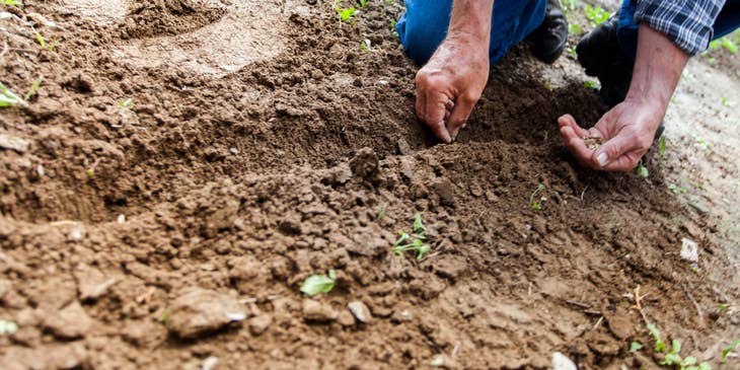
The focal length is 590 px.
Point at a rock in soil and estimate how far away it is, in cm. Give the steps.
Pixel: (203, 312)
Edges: (169, 318), (242, 306)
Span in the image = √((242 − 169)² + (318 − 306)²) = 74 px
Actual span ≈ 9.0 cm
Depth = focal length × actual span / span in the image = 590 × 9.0 / 74 = 71.8 cm
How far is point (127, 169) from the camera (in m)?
0.89
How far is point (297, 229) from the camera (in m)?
0.84
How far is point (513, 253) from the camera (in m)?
0.93
